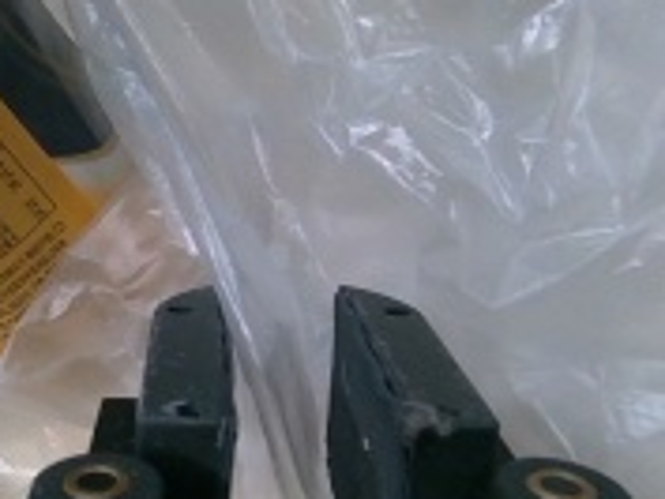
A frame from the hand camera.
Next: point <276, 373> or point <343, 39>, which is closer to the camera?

point <276, 373>

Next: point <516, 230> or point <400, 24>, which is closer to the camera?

point <516, 230>

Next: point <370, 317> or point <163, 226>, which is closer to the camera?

point <370, 317>

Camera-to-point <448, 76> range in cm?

16.8 centimeters

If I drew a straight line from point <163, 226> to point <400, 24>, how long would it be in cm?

7.7 centimeters

